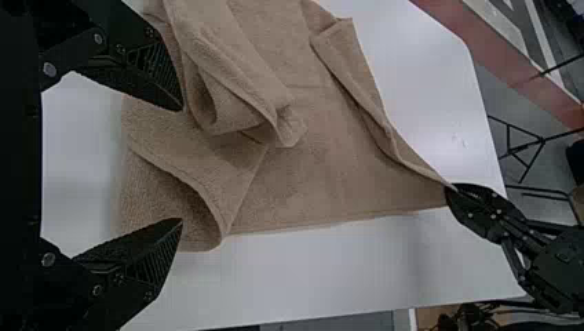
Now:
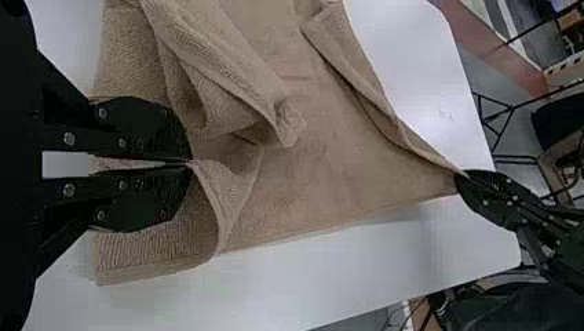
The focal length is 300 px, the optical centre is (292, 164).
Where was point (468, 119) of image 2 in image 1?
[482, 144]
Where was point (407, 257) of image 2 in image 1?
[402, 266]
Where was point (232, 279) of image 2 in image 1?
[235, 260]
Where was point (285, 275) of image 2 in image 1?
[283, 264]
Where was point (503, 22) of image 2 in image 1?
[540, 52]
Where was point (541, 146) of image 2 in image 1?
[576, 182]
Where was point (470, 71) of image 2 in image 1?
[500, 99]
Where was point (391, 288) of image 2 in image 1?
[383, 293]
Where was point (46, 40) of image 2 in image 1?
hidden
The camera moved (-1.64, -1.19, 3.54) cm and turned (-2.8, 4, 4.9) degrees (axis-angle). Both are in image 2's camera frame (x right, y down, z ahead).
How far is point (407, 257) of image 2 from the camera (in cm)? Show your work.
In image 1: (402, 266)
Lens distortion: small
Corrected for the turn = (402, 266) rotated by (2.8, -4, -4.9) degrees = (385, 239)
Shift in x = 385 − 407 = -22 px
Pixels from centre = 385 − 292 = 93 px
Depth = (focal length × move right − pixels from centre × move ahead) ÷ shift = (300 × (-1.64) − 93 × 3.54) ÷ (-22) = (-492 − 329.22) ÷ (-22) = -821.22 ÷ (-22) = 37.3 cm
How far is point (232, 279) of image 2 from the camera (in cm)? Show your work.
In image 1: (235, 260)
Lens distortion: small
Corrected for the turn = (235, 260) rotated by (2.8, -4, -4.9) degrees = (222, 251)
Shift in y = 251 − 279 = -28 px
Pixels from centre = 251 − 164 = 87 px
Depth = (focal length × move down − pixels from centre × move ahead) ÷ shift = (300 × (-1.19) − 87 × 3.54) ÷ (-28) = (-357 − 307.98) ÷ (-28) = -664.98 ÷ (-28) = 23.7 cm
